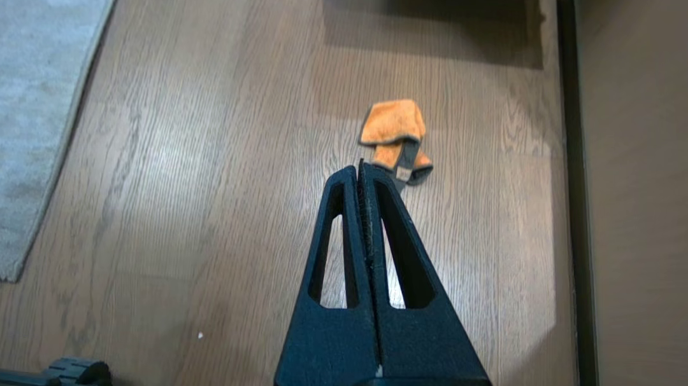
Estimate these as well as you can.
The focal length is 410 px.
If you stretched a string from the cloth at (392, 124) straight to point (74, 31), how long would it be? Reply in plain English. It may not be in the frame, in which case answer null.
Somewhere around 64 centimeters.
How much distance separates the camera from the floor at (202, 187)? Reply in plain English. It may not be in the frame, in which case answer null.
That's 70 centimeters.
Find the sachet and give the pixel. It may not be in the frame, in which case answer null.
null
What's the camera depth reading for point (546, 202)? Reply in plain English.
I'd estimate 75 centimeters.
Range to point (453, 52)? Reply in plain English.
It's about 83 centimeters away.
